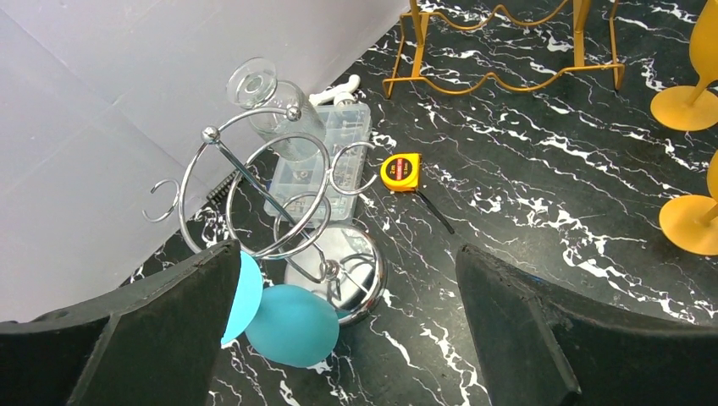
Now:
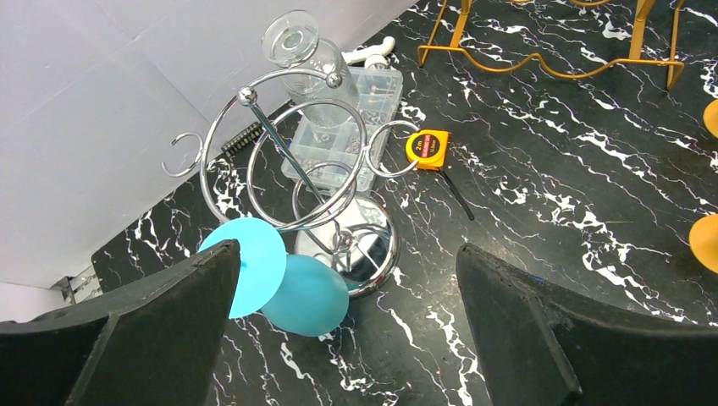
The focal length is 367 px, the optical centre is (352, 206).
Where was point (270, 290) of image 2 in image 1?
[249, 314]
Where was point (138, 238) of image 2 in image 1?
hidden
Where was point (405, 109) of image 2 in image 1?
[376, 138]
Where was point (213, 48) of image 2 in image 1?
[189, 104]
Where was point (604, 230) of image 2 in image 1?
[579, 226]
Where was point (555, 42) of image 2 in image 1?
[507, 61]
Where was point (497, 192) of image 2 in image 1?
[472, 203]
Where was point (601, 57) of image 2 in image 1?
[550, 68]
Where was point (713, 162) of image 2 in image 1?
[668, 149]
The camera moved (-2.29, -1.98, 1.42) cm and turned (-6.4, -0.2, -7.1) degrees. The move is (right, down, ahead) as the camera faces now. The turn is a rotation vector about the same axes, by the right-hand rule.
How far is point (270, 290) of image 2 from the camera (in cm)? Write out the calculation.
In image 1: (249, 314)
Lens distortion: small
Corrected for the turn = (249, 314) rotated by (6.4, 0.2, 7.1) degrees = (243, 258)
Parallax in y = 258 - 290 = -32 px
Pixels from centre = 258 - 206 = 52 px
Depth = (focal length · move down - pixels from centre · move ahead) / parallax = (367 · (-1.98) - 52 · 1.42) / (-32) = (-726.66 - 73.84) / (-32) = -800.5 / (-32) = 25.0 cm
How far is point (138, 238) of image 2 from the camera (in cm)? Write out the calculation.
In image 1: hidden, so can't triangulate
Depth ≈ 60.8 cm
